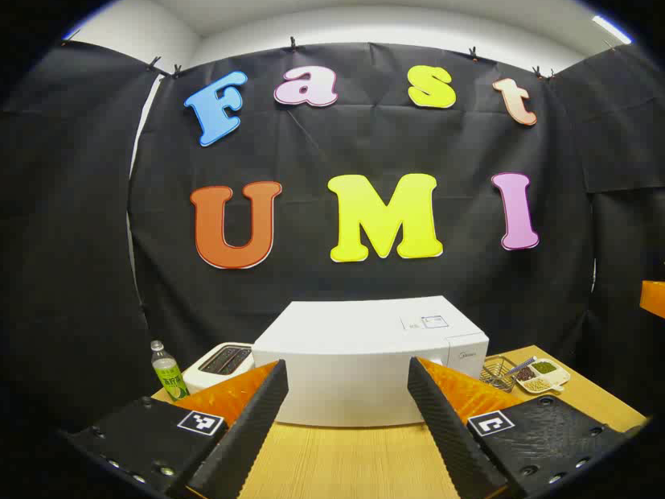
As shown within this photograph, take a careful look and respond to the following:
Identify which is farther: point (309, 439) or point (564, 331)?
point (564, 331)

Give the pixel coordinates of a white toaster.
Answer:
[216,362]

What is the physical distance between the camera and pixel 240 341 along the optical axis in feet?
2.328

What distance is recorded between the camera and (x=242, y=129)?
735 millimetres

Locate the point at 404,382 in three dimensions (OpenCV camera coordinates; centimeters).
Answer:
(11.4, 25.0, 35.9)

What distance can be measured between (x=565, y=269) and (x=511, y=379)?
58.8 centimetres

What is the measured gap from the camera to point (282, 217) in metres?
0.735

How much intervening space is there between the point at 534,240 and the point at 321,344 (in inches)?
31.04

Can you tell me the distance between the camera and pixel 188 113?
2.382 ft

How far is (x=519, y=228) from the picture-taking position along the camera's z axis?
2.239 feet

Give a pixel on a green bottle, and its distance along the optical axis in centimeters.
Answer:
(166, 369), 41.2 centimeters

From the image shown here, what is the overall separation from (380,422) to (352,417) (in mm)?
59

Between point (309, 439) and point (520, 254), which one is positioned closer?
point (309, 439)

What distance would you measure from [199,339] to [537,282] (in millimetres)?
1170

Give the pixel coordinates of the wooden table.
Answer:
(341, 471)

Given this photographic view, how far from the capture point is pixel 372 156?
741 mm

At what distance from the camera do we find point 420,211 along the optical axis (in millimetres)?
728

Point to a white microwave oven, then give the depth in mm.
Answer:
[365, 358], 360 mm

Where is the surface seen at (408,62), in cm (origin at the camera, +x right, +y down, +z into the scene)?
(27.0, -82.8, 71.2)

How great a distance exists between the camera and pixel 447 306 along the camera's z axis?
50.8cm
